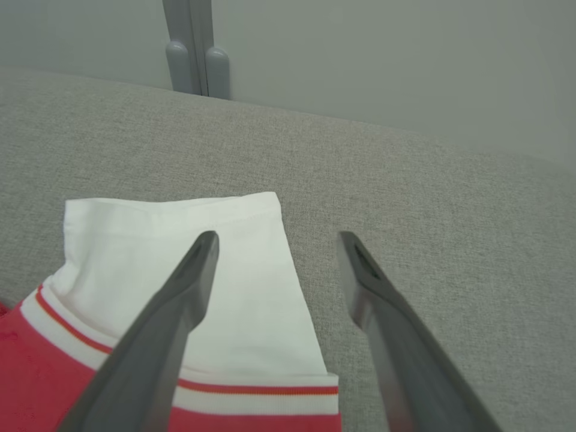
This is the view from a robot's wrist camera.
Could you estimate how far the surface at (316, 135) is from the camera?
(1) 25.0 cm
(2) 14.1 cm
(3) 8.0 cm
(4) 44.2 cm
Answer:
1
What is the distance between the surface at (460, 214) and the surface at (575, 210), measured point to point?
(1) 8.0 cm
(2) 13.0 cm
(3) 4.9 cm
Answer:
2
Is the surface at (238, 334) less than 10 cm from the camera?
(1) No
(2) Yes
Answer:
1
